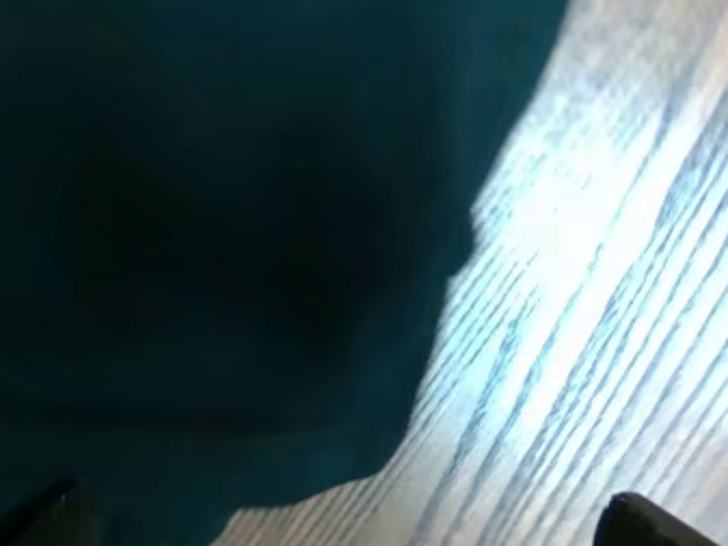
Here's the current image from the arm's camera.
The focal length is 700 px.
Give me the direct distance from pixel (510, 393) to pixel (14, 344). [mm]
131 millimetres
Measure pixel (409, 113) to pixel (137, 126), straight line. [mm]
63 millimetres
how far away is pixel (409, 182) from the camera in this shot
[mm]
174 millimetres
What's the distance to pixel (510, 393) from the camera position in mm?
199 millimetres
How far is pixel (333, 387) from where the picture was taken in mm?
188 millimetres
